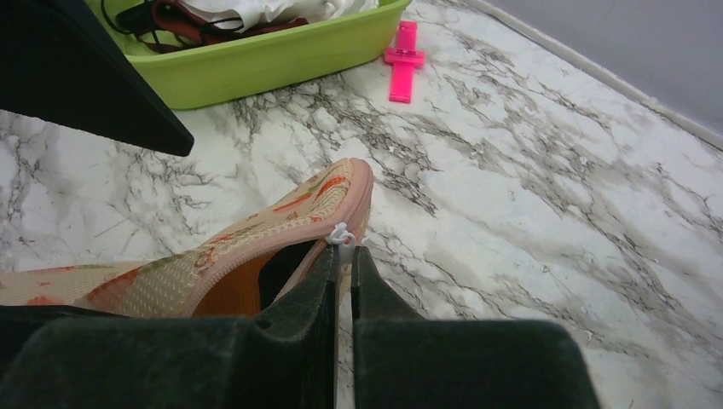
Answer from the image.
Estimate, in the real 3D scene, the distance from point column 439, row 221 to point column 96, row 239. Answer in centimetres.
29.6
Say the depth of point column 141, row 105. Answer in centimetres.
13.0
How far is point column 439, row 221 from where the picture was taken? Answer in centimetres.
33.5
